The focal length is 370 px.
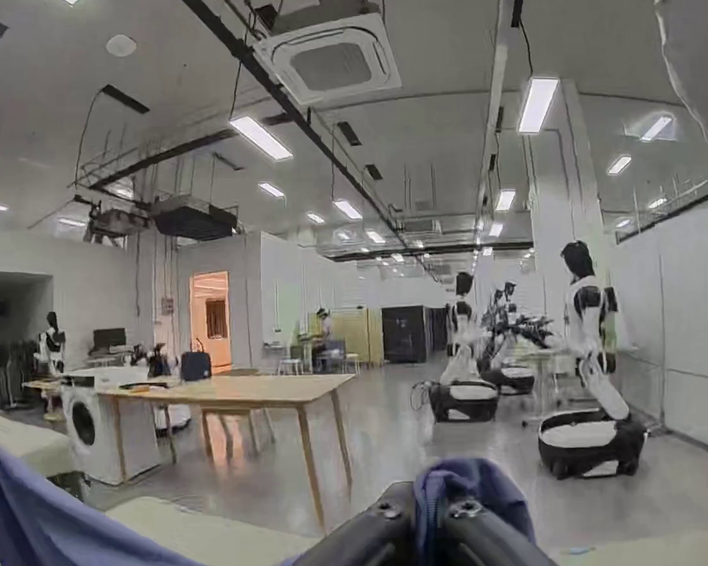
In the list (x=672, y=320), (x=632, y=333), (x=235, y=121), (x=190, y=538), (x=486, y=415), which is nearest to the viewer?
(x=190, y=538)

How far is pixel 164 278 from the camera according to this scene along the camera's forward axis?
25.006 ft

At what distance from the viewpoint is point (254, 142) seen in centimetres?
437.8

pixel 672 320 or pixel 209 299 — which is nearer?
pixel 672 320

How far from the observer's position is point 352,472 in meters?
2.436

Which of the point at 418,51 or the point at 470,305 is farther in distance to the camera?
the point at 418,51

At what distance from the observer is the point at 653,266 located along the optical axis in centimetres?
232.4

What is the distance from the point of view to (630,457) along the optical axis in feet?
5.105

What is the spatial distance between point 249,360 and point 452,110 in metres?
6.173

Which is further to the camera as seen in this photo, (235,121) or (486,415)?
(235,121)

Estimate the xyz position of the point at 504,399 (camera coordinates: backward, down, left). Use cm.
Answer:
(-397.5, 140.3, -179.7)

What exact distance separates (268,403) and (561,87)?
6.432 m

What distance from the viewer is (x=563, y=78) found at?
4.810 meters

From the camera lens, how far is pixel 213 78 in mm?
5304

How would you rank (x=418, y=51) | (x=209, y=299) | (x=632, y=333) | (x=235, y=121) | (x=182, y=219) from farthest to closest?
(x=209, y=299) → (x=182, y=219) → (x=418, y=51) → (x=235, y=121) → (x=632, y=333)

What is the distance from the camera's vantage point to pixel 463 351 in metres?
3.463

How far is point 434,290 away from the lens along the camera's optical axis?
803.3 centimetres

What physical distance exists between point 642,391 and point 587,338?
146.3 centimetres

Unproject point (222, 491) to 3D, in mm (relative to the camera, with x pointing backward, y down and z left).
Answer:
(-2177, 1382, 973)

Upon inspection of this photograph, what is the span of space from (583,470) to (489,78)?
18.713 feet

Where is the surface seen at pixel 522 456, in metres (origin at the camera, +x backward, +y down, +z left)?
(-2.264, 1.270, -1.212)

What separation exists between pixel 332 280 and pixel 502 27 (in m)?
6.649

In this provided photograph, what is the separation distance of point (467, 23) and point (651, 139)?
4978 mm
